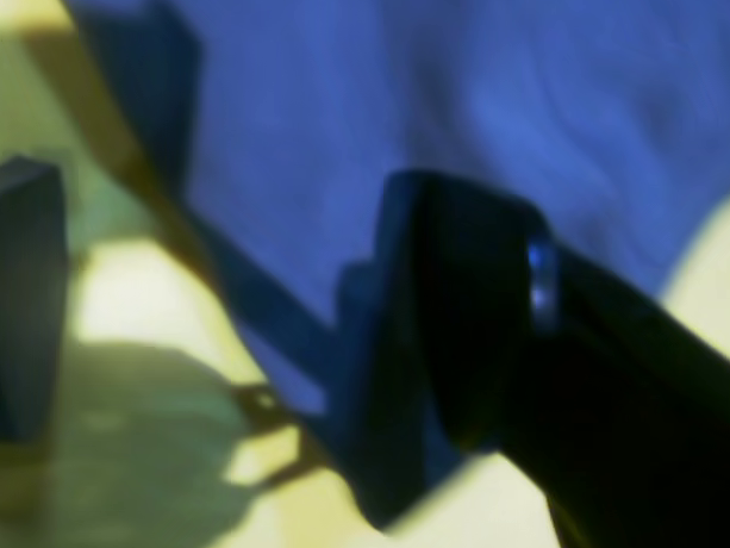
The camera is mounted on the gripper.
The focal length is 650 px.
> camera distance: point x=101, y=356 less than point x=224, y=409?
Yes
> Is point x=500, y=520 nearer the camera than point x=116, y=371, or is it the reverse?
In this photo, of point x=500, y=520 and point x=116, y=371, the one closer to the camera is point x=116, y=371.
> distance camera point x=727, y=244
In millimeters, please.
The range from the camera to point x=727, y=244 is 196 mm.
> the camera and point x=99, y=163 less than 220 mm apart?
Yes
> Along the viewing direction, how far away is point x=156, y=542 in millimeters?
Along the camera's viewing axis, point x=156, y=542 is 170 mm out.
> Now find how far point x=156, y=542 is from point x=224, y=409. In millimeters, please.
From point x=224, y=409 to point x=156, y=542 it is 48 mm.
